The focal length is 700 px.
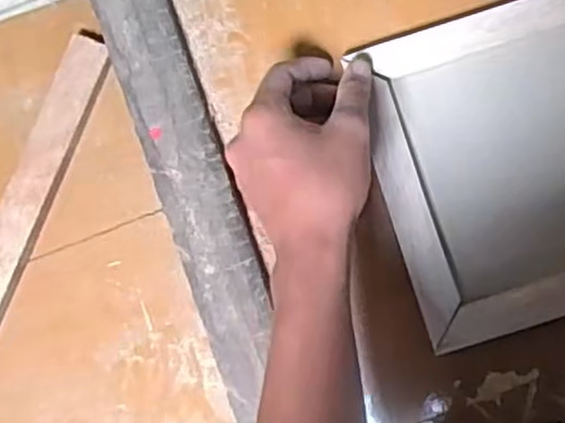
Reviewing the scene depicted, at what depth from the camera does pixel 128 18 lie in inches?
19.55

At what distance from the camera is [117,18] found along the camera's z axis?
0.498 m

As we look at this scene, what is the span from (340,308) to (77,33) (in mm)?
282

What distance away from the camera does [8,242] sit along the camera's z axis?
551 mm

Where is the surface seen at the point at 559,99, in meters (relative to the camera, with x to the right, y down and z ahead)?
(0.179, -0.071, 0.430)

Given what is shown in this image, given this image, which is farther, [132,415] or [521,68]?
[132,415]

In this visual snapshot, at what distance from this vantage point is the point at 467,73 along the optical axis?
17.42 inches

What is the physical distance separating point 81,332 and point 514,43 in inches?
14.38

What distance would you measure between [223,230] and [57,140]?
0.136 meters

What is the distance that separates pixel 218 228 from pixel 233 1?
0.157 m

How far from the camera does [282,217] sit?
1.308 feet

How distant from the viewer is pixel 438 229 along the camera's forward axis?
0.467 meters

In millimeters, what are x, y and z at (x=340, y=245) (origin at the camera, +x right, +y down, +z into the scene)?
(32, 17, 387)

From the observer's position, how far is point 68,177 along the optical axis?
0.543 metres

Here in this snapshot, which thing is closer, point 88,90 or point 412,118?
point 412,118

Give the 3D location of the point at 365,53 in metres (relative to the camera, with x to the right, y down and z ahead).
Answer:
(0.055, -0.106, 0.462)

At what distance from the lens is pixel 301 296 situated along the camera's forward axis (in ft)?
1.245

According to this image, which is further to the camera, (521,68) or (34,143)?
(34,143)

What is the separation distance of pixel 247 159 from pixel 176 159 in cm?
9.8

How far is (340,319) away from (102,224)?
0.741 ft

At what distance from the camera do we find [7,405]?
580 mm
